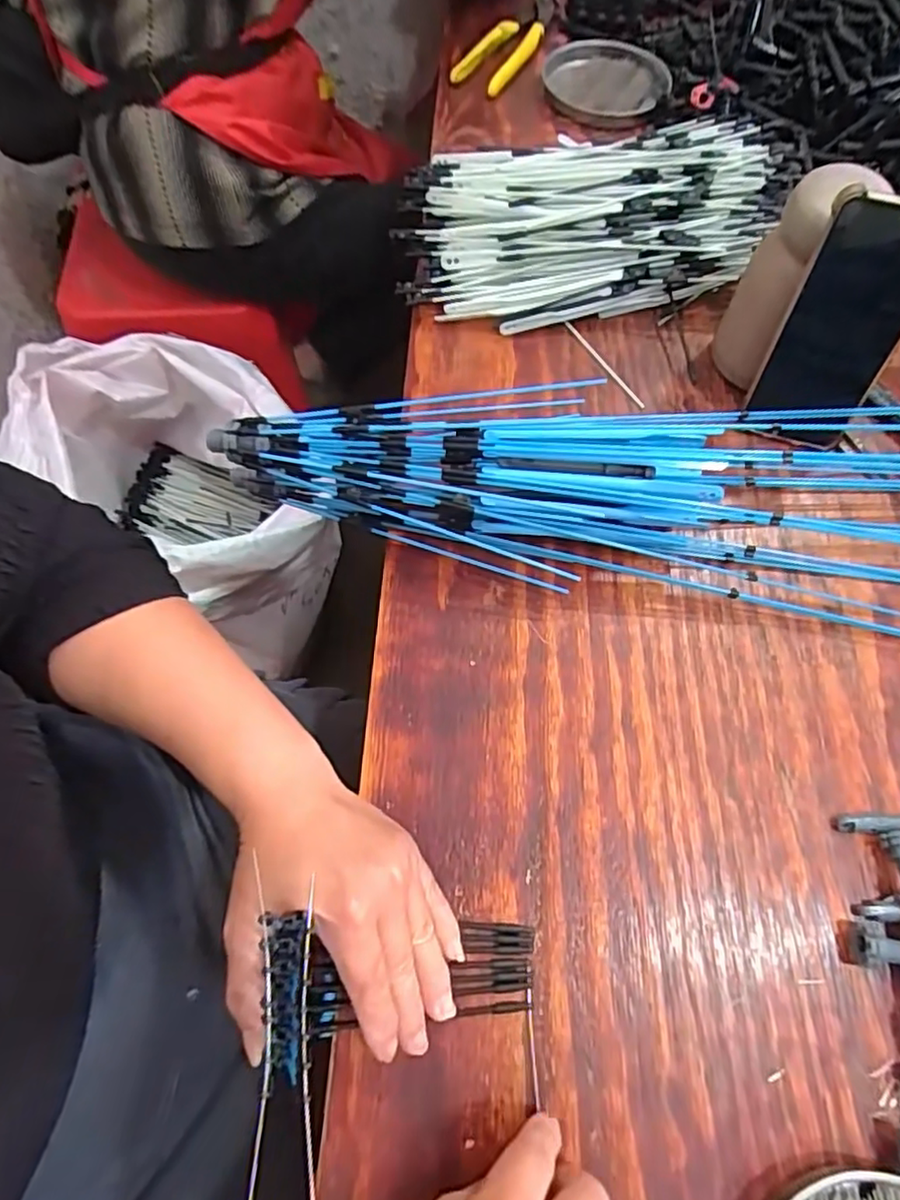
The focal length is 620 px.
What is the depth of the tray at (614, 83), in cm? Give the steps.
Edge pixels: (541, 79), (672, 87)
Physical span ≈ 14.1 cm
Apparent span = sqrt((672 - 541)^2 + (87 - 79)^2) = 131 px
Distance = focal length * physical span / apparent span = 620 * 14.1 / 131 = 66.7 cm
